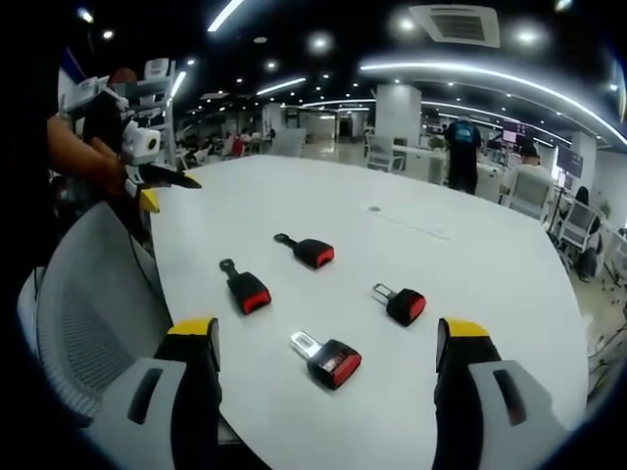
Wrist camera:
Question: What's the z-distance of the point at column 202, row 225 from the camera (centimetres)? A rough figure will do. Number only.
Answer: 57

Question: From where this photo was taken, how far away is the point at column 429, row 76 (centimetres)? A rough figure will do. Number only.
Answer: 333

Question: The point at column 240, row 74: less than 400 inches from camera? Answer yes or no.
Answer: Yes

